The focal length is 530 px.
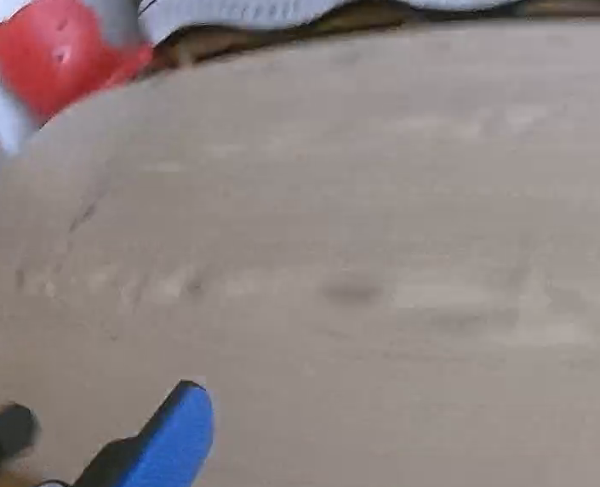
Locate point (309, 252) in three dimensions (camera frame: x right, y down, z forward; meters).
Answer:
(0.006, 0.006, 0.365)

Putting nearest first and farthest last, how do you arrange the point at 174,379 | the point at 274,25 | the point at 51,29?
1. the point at 174,379
2. the point at 274,25
3. the point at 51,29

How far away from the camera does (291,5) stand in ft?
3.43

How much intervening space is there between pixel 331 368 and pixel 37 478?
0.23 metres

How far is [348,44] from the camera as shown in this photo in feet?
1.92

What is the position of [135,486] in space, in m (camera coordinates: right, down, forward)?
(-0.031, 0.042, 0.083)

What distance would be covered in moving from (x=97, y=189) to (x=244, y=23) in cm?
72.4

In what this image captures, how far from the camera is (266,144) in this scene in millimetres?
481

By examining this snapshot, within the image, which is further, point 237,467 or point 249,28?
point 249,28

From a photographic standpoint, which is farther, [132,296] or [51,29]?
[51,29]

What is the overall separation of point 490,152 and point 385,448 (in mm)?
239

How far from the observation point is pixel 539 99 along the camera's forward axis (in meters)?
0.41

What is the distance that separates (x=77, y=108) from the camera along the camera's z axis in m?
0.75

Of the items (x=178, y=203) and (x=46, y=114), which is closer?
(x=178, y=203)

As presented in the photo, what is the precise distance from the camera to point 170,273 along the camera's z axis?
0.40 meters

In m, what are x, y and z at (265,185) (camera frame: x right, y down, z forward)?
(-0.030, -0.048, 0.438)

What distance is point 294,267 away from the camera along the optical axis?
0.36 m

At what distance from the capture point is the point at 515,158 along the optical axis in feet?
1.19

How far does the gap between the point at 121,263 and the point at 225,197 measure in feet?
0.35

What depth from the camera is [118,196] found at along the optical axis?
1.669 feet

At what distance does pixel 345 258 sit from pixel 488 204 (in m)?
0.10

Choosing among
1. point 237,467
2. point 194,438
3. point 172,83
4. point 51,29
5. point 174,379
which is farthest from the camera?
point 51,29

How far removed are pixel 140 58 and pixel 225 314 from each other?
1093mm
